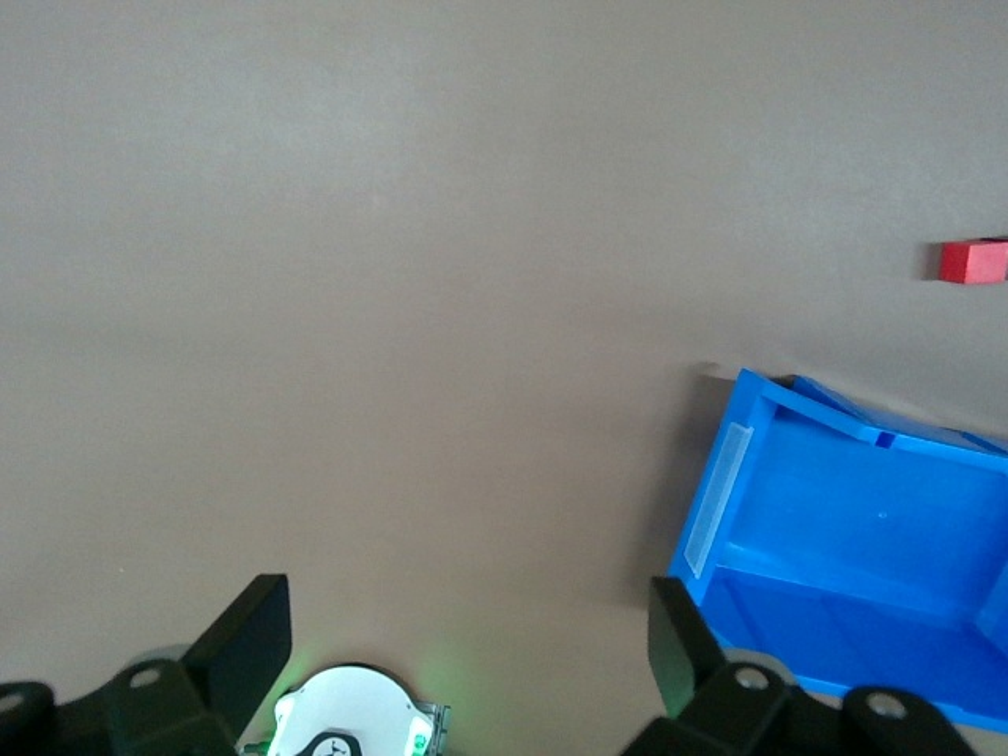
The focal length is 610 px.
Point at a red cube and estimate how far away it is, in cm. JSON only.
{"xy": [974, 262], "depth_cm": 51.9}
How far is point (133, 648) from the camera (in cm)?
69.7
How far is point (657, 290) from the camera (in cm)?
56.4
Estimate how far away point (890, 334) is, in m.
0.564
